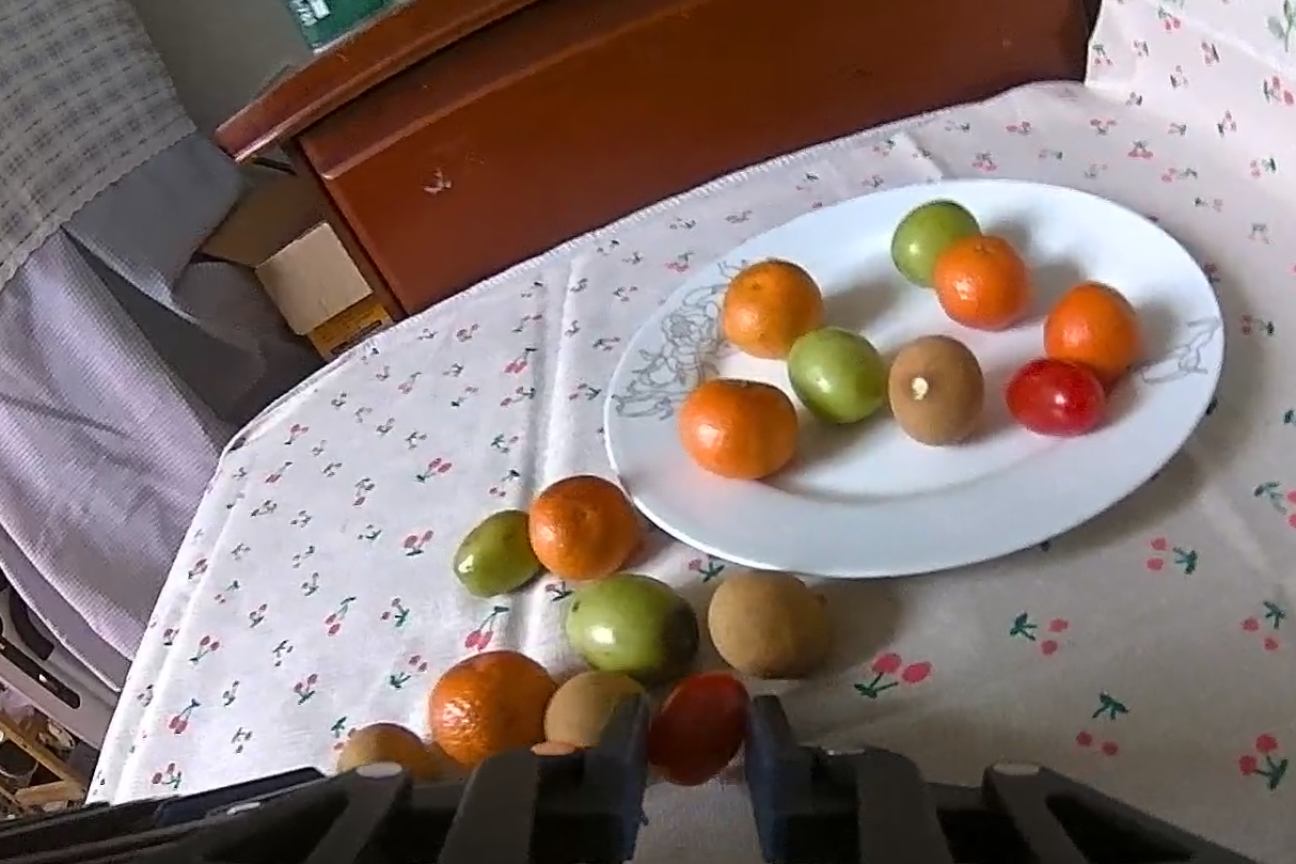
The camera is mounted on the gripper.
Q: Suppose a sheet of paper hides the photo's right half. Would most of the red tomato near (1055, 398) be hidden?
(A) no
(B) yes
A: B
Q: If the red tomato near (1055, 398) stays put and the green plum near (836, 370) is nudged sideways toward it, is the green plum nudged left or right?
(A) left
(B) right
A: B
Q: Is the claim 'the white plate near (865, 500) is not on the left side of the photo' correct?
(A) yes
(B) no
A: A
